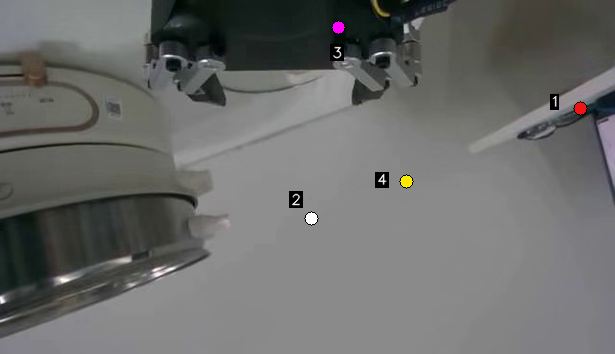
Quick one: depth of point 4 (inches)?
27.9
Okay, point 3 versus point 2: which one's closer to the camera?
point 3
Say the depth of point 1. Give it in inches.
20.7
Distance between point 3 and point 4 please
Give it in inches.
24.1
